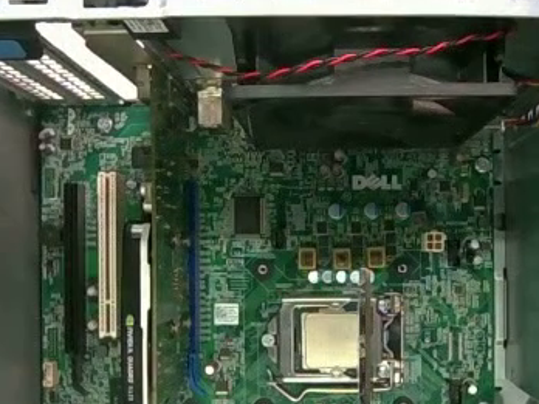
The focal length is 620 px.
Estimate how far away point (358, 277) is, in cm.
32.3
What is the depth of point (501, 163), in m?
0.34
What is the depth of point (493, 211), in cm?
34.0
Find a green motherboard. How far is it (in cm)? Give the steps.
Location: (264, 243)
Opposite edges: (42, 314), (493, 314)
Apparent size = 493 − 42 = 451 px
Actual size ≈ 24.3 cm
Distance = focal length × actual size ÷ apparent size = 620 × 24.3 ÷ 451 = 33.4 cm
